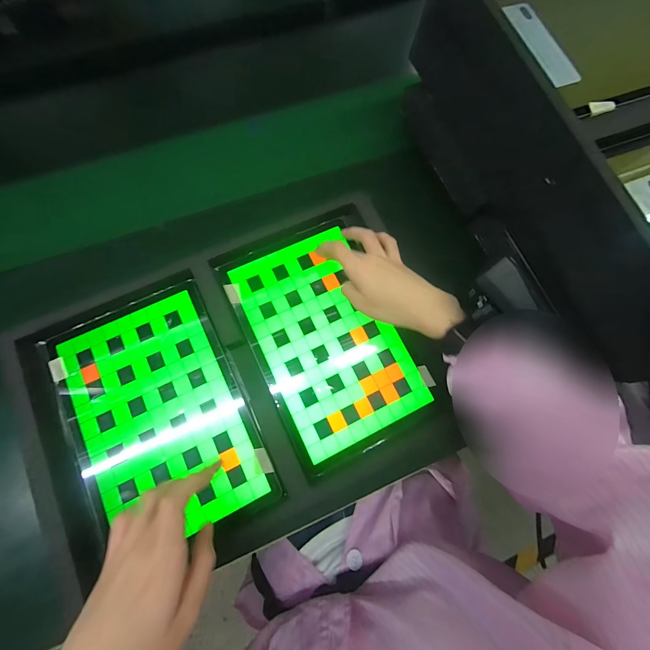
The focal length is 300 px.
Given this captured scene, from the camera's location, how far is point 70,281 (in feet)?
1.18

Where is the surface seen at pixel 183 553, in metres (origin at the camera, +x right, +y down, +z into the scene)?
(-0.093, 0.150, 0.197)

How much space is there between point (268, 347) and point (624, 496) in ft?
1.00

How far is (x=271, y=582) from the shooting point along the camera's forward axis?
393 mm

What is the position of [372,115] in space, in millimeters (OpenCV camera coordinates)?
(69, -301, 430)

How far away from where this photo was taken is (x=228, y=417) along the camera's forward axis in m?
0.31

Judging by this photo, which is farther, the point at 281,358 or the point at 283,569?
the point at 283,569

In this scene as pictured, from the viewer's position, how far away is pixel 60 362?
1.039ft

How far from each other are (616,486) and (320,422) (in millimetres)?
233

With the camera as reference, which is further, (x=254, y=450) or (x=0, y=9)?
(x=0, y=9)

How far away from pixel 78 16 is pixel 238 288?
0.55 metres

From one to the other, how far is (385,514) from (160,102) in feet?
2.35

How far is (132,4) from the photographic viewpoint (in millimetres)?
500

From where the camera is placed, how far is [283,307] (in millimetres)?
348

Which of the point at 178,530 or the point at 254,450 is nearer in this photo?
the point at 178,530

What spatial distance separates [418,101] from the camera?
383mm

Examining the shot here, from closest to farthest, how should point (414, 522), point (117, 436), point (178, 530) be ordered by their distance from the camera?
point (178, 530), point (117, 436), point (414, 522)

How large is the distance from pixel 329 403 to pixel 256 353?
0.10 metres

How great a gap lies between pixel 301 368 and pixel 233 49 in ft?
1.76

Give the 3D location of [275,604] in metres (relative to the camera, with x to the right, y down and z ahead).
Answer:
(-0.061, 0.345, 0.369)

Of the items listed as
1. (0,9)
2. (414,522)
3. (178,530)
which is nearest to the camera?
(178,530)

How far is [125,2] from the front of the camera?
49.2 centimetres

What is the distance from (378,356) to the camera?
340 millimetres
